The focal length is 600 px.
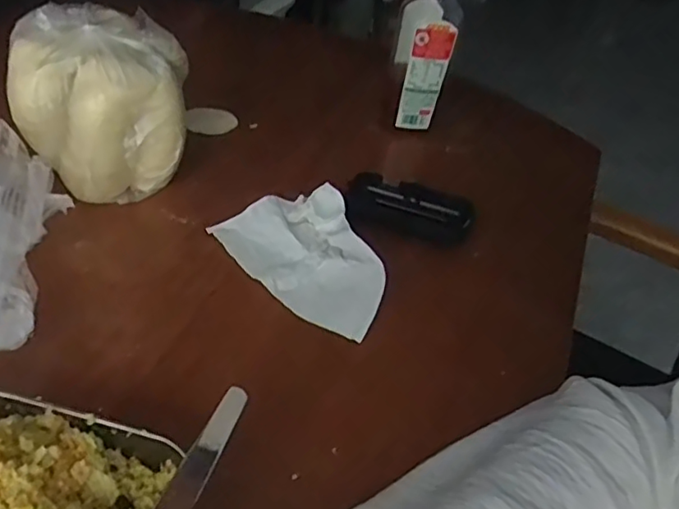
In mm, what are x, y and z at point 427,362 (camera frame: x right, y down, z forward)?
(61, 75, 419)

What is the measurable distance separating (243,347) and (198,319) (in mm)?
43

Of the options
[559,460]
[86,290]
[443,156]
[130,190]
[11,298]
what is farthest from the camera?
[443,156]

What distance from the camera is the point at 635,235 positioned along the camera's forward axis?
923 mm

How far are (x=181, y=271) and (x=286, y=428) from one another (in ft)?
0.517

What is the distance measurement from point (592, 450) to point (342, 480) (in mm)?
137

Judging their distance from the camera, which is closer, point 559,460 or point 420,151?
point 559,460

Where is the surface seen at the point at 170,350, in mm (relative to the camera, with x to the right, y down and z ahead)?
(-113, 64, 395)

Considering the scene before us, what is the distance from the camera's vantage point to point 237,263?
1.507ft

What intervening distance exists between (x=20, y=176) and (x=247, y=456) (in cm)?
23.5

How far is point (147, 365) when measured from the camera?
15.16 inches

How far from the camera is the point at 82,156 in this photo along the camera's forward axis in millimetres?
471

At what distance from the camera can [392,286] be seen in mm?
442

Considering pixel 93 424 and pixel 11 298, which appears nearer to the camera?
pixel 93 424

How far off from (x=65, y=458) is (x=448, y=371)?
25.0 centimetres

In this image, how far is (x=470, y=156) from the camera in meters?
0.635

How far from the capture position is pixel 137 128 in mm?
471

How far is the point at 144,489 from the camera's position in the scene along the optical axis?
0.287m

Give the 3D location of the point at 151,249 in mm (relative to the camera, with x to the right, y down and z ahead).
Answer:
(-148, -4, 465)

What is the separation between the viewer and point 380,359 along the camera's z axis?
41.4 cm

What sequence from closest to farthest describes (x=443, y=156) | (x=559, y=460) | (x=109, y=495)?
1. (x=109, y=495)
2. (x=559, y=460)
3. (x=443, y=156)

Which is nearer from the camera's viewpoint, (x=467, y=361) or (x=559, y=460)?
(x=559, y=460)

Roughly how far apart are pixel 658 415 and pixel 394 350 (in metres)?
0.160
